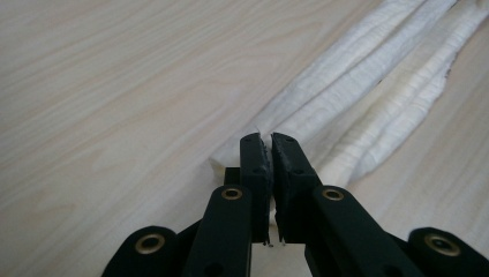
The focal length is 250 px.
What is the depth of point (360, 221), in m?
0.062
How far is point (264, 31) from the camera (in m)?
0.224
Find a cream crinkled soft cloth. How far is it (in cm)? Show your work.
Position in the image: (363, 96)
Endpoints: (322, 54), (403, 141)
Size in pixels = √((403 - 322)² + (141 - 54)²) = 119 px
Physical size ≈ 9.0 cm
Distance = focal length · physical size / size in pixels = 250 · 9.0 / 119 = 18.9 cm
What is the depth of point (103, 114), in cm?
18.0
